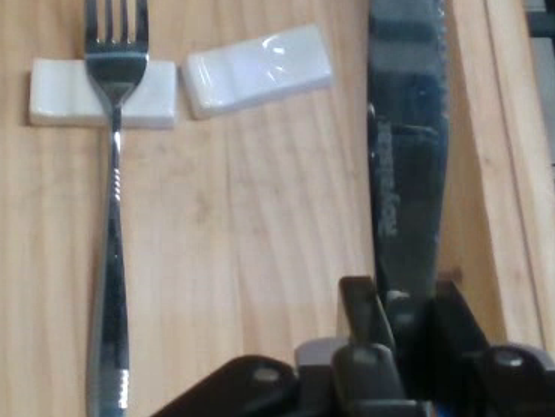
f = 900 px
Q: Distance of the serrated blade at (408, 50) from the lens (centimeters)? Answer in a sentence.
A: The distance from the camera to the serrated blade at (408, 50) is 16.9 centimeters.
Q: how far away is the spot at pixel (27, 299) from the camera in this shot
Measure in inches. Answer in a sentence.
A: The z-distance from the camera to the spot at pixel (27, 299) is 17.5 inches.
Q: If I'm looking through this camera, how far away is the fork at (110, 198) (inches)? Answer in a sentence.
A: From where the picture was taken, the fork at (110, 198) is about 17.8 inches away.
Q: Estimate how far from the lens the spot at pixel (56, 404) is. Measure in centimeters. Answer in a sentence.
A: From the viewpoint of this photo, the spot at pixel (56, 404) is 43.3 centimeters away.
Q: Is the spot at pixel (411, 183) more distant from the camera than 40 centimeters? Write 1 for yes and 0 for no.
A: 0
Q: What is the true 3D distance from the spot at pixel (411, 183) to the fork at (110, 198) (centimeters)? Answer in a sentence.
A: In the real scene, the spot at pixel (411, 183) and the fork at (110, 198) are separated by 29.9 centimeters, point to point.
